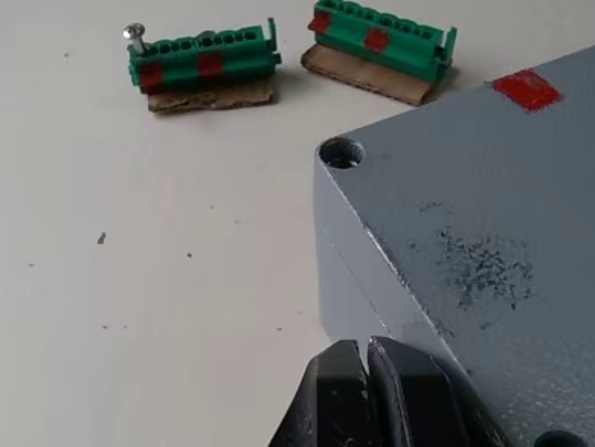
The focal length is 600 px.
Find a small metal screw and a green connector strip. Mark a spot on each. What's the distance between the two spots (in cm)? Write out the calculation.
Small metal screw: at (135, 29), depth ≈ 18.5 cm
Green connector strip: at (403, 45), depth ≈ 19.6 cm
Gap in the image plane ≈ 8.5 cm
Depth gap = 19.6 - 18.5 = 1.1 cm
Total distance = sqrt(gap in the image plane^2 + depth gap^2) = sqrt(8.5^2 + 1.1^2) = 8.6 cm
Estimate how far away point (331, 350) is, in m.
0.097
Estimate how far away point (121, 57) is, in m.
0.217
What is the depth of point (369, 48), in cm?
20.0
